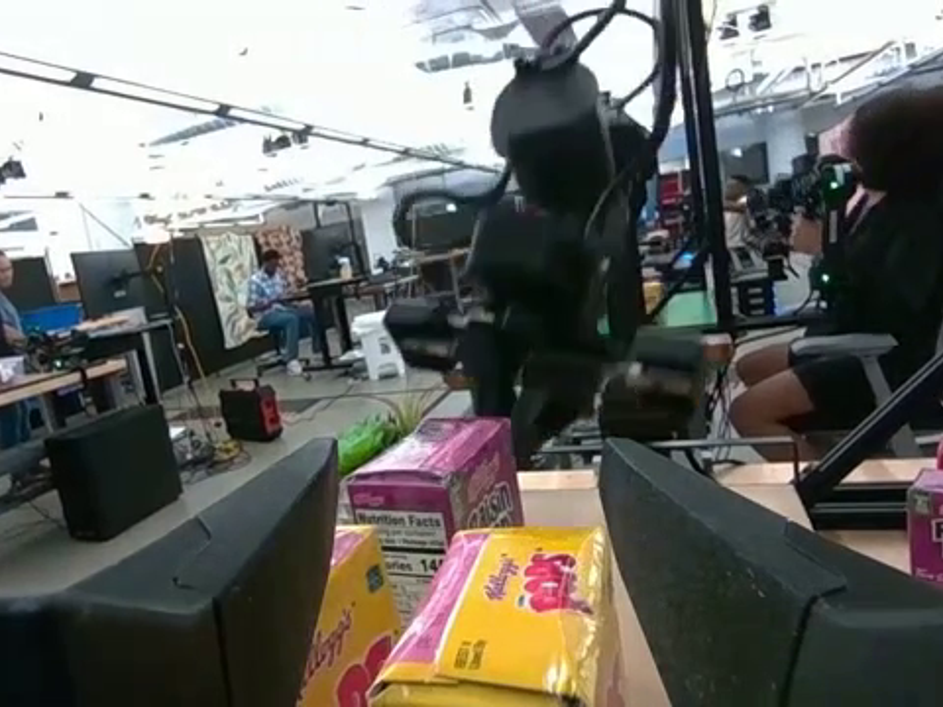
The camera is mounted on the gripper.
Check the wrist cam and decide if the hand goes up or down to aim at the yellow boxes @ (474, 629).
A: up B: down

B

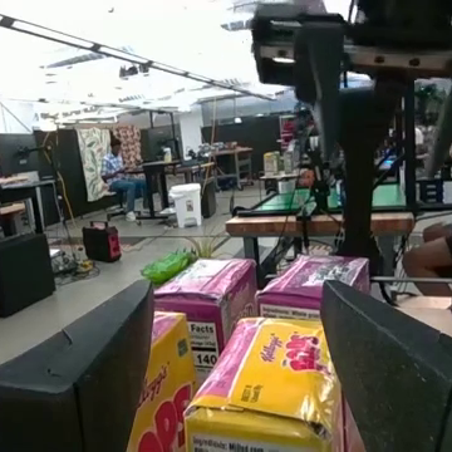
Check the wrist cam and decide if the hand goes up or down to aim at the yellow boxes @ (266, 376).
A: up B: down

B

